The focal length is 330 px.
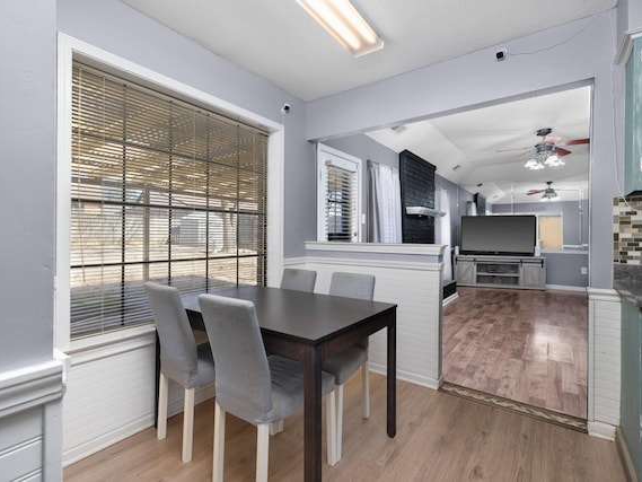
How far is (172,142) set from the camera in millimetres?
2305

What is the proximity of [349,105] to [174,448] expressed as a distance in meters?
3.01

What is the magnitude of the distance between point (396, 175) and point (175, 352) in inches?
155

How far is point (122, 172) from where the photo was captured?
2.04 m

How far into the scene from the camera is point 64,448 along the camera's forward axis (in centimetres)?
178

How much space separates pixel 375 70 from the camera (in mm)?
2759

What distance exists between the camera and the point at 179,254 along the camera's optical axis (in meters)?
2.39

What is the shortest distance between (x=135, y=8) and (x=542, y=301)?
701cm

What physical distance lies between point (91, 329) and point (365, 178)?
323 centimetres

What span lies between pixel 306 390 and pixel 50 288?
1061mm

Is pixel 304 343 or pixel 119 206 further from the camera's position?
pixel 119 206

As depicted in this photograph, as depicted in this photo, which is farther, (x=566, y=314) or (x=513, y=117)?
(x=566, y=314)

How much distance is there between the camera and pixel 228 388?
5.06ft

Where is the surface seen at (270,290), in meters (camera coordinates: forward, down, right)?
(2.56, 0.39, -0.40)

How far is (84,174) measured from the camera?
6.19 ft

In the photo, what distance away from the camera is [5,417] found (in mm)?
661

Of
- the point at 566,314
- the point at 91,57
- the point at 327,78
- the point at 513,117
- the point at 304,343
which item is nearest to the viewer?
the point at 304,343

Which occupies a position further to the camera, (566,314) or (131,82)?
(566,314)

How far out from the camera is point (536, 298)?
6.25 m

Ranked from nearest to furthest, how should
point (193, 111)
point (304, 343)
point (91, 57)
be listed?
point (304, 343)
point (91, 57)
point (193, 111)

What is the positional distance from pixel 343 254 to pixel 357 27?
1894mm

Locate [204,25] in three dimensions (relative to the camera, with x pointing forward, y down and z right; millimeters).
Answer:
(2211, -1461, -787)

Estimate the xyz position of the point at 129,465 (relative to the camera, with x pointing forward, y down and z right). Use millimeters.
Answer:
(1776, 1223, -1044)
